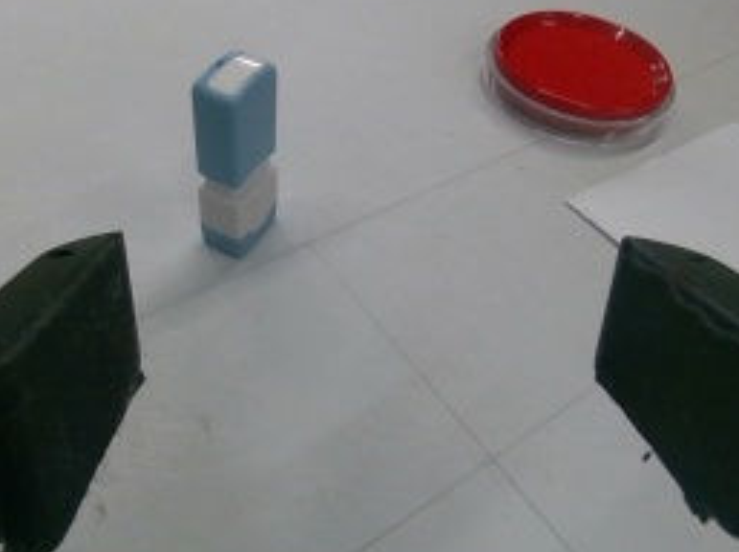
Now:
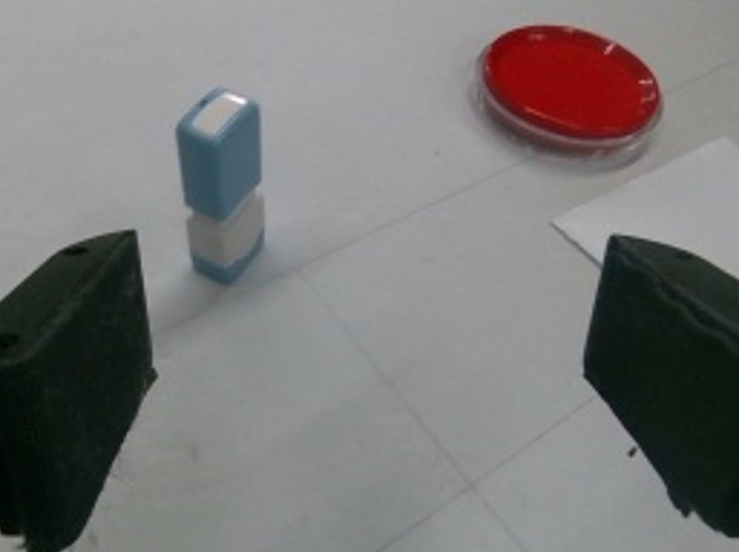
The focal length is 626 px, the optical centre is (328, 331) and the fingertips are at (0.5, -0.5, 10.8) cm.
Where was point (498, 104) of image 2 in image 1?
[510, 86]
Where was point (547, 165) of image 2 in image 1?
[561, 146]
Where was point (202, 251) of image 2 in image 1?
[214, 222]
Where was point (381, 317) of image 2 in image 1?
[396, 292]
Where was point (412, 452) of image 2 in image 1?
[431, 426]
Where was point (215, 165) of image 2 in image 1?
[231, 127]
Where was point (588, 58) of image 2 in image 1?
[599, 43]
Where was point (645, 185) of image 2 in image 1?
[660, 167]
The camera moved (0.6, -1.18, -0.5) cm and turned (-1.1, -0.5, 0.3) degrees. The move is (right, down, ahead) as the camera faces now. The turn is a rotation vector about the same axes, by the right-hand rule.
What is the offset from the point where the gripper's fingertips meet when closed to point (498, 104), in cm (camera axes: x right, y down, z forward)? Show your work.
In image 1: (510, 86)
Lens distortion: small
Corrected for the turn = (510, 86) rotated by (1.1, 0.5, -0.3) degrees = (516, 70)
Shift in y = 70 - 104 = -34 px
Pixels from centre = 70 - 331 = -261 px
Depth = (focal length × move down - pixels from centre × move ahead) / shift = (626 × (-1.18) - (-261) × (-0.5)) / (-34) = (-738.68 - 130.5) / (-34) = -869.18 / (-34) = 25.6 cm
Right of the camera = (x - centre x) × depth / focal length = (498 - 328) × 25.6 / 626 = 7.0 cm
Down from the camera = (y - centre y) × depth / focal length = (104 - 331) × 25.6 / 626 = -9.3 cm
Offset = (right, down, depth) - fingertips = (7.0, -9.3, 25.6) - (0.5, -0.5, 10.8) = (6.5, -8.8, 14.8) cm
Between the fingers? no
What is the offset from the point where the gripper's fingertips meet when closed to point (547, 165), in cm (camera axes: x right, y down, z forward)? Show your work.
In image 1: (561, 146)
Lens distortion: small
Corrected for the turn = (561, 146) rotated by (1.1, 0.5, -0.3) degrees = (568, 131)
Shift in y = 131 - 165 = -34 px
Pixels from centre = 131 - 331 = -200 px
Depth = (focal length × move down - pixels from centre × move ahead) / shift = (626 × (-1.18) - (-200) × (-0.5)) / (-34) = (-738.68 - 100) / (-34) = -838.68 / (-34) = 24.7 cm
Right of the camera = (x - centre x) × depth / focal length = (547 - 328) × 24.7 / 626 = 8.6 cm
Down from the camera = (y - centre y) × depth / focal length = (165 - 331) × 24.7 / 626 = -6.5 cm
Offset = (right, down, depth) - fingertips = (8.6, -6.5, 24.7) - (0.5, -0.5, 10.8) = (8.1, -6.0, 13.9) cm
Between the fingers? no
